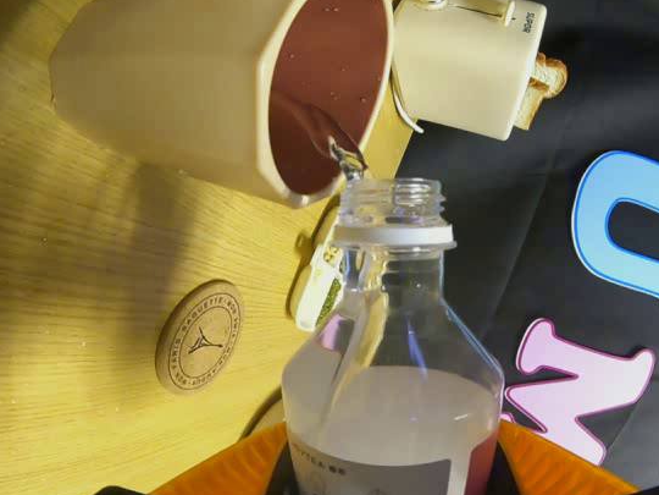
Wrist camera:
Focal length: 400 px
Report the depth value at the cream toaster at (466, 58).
About 32.5 cm
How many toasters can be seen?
There is one toaster.
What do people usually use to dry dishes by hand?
A dish towel
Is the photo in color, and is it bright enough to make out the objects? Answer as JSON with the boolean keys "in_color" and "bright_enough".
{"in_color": true, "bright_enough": true}
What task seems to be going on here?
Liquid is being poured from a clear bottle into a cup.
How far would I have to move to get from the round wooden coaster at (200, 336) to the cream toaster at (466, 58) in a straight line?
About 35.0 cm
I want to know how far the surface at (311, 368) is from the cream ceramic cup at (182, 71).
About 8.4 cm
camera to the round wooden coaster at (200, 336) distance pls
About 23.2 cm
